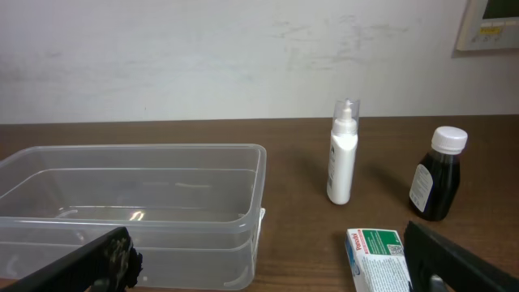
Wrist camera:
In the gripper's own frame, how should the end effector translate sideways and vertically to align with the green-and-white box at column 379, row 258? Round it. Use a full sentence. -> The sideways and vertical offset from the gripper's axis to the green-and-white box at column 379, row 258 is 11 centimetres to the right and 13 centimetres down.
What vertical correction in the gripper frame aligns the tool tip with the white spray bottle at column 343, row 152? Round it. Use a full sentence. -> The up/down offset of the white spray bottle at column 343, row 152 from the tool axis, in the gripper's own frame, is 7 centimetres down.
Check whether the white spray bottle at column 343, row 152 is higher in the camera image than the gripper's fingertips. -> Yes.
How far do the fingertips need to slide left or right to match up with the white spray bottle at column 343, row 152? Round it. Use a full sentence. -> The side-to-side move that centers the gripper on the white spray bottle at column 343, row 152 is 10 centimetres to the right.
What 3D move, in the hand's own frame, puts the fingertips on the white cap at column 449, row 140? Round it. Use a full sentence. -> In the end effector's own frame, reaching the white cap at column 449, row 140 takes a move of 20 centimetres to the right, 4 centimetres down and 18 centimetres forward.
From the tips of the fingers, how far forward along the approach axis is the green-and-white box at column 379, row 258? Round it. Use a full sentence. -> Counting only the direction the gripper points, the green-and-white box at column 379, row 258 is ahead of the jaw tips by 11 centimetres.
